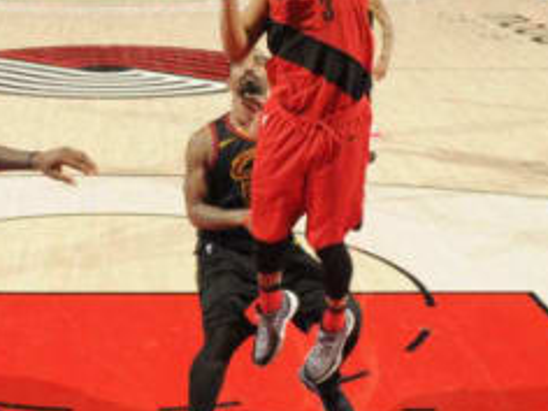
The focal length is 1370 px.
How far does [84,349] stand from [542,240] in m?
3.11

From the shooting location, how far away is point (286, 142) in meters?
4.88

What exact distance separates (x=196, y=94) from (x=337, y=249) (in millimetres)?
7550

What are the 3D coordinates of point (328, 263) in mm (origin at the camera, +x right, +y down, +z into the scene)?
(193, 209, 4992)

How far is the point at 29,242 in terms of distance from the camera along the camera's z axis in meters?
7.68

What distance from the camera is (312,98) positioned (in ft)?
15.9

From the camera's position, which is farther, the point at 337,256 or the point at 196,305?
the point at 196,305

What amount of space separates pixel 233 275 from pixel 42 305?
191cm

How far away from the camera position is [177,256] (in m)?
7.52

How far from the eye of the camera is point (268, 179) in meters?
4.87

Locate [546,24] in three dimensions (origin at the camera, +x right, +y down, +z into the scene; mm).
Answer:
(3301, -2214, 17321)

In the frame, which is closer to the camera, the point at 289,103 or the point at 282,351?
the point at 289,103

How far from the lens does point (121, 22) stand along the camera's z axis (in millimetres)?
17112

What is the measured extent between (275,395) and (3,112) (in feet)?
20.4

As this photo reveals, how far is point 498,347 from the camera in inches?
246

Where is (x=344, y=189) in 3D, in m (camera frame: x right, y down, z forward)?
(0.25, -0.06, 4.90)

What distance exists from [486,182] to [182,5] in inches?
402

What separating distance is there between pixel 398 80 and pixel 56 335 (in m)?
7.66

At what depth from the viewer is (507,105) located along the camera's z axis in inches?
477

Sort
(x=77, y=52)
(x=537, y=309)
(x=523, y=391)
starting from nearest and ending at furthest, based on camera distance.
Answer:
(x=523, y=391) < (x=537, y=309) < (x=77, y=52)

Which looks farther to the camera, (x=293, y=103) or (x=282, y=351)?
(x=282, y=351)

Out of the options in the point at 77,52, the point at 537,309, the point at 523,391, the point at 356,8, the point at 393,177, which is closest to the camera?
the point at 356,8

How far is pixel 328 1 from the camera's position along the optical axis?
4.77 m
